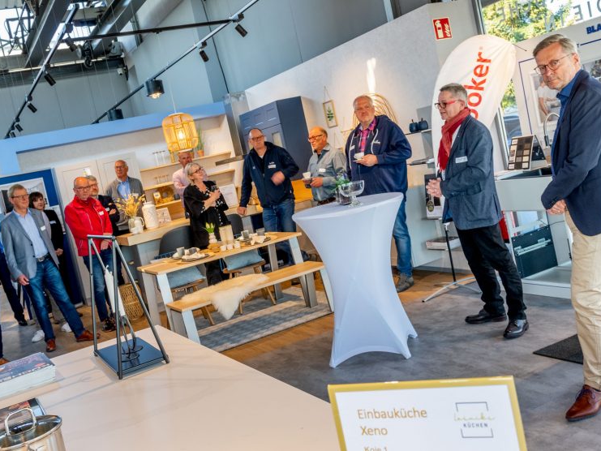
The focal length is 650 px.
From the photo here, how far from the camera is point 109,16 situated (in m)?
11.9

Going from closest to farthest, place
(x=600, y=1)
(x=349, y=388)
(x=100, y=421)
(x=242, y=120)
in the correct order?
1. (x=349, y=388)
2. (x=100, y=421)
3. (x=600, y=1)
4. (x=242, y=120)

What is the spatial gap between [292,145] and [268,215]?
6.61ft

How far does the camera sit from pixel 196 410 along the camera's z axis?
1802mm

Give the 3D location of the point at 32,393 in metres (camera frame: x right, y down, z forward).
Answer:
(-0.98, 0.61, 2.31)

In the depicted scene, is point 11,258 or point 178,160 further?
point 178,160

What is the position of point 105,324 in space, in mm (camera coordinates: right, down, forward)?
(-2199, 1113, 7193)

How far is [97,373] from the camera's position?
2408 mm

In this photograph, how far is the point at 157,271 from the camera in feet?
18.3

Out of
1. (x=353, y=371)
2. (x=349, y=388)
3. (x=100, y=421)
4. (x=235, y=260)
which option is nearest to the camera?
(x=349, y=388)

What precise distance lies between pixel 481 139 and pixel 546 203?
1238mm

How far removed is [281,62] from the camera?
10.2 m

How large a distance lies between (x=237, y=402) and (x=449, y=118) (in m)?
3.13

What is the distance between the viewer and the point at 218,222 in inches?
273

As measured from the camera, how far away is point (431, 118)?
5855mm

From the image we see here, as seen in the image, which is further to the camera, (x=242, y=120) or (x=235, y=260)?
(x=242, y=120)

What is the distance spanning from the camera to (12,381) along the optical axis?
232cm

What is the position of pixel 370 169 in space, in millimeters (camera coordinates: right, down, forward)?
(663, -530, 6195)

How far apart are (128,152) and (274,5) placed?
3472 mm

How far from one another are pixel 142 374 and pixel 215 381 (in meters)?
0.38

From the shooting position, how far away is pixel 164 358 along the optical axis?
2.35 metres

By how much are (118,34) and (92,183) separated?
1.87 meters

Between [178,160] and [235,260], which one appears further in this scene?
[178,160]
